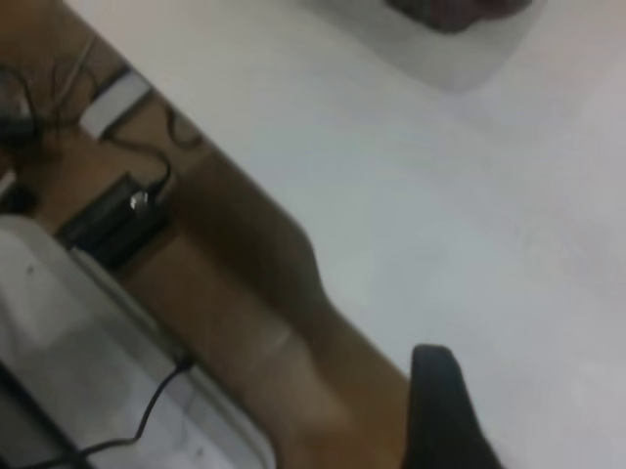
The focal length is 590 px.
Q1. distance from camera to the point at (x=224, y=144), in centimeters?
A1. 42.6 centimeters.

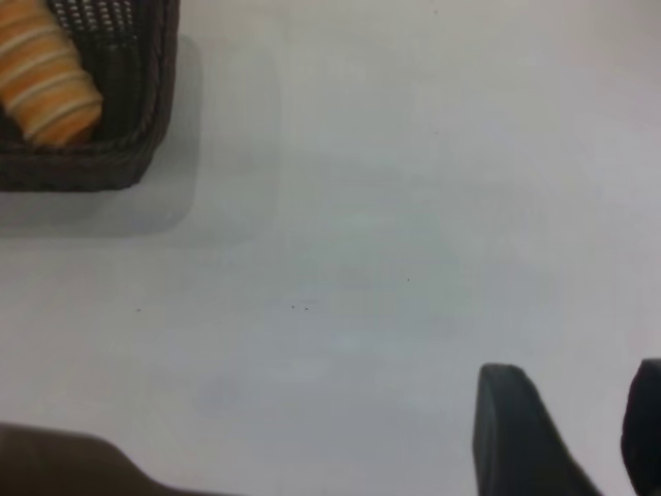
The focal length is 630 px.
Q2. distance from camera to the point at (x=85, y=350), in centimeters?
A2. 41.8 centimeters.

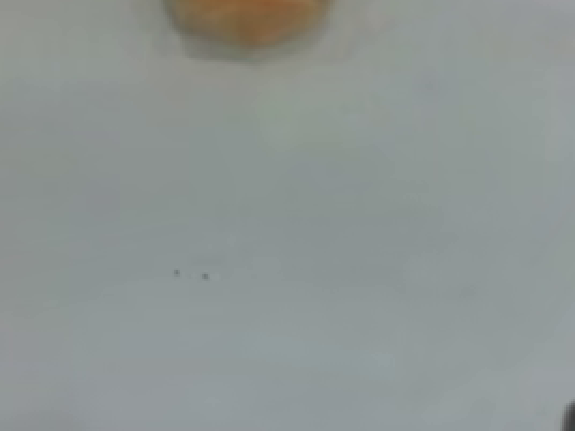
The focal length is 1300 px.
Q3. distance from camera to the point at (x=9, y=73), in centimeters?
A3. 46.7 centimeters.

